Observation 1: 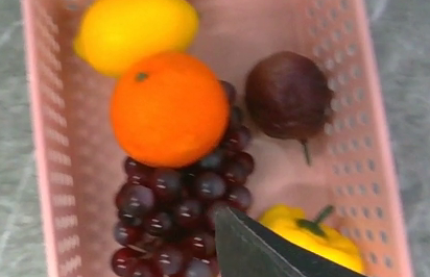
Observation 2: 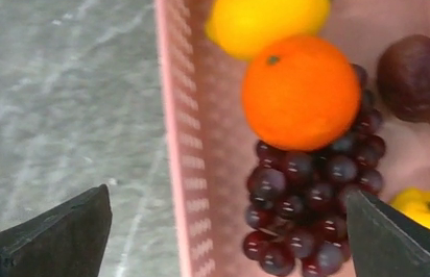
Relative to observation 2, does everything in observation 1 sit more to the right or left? left
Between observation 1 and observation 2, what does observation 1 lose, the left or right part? left
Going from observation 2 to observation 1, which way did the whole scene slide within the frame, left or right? left
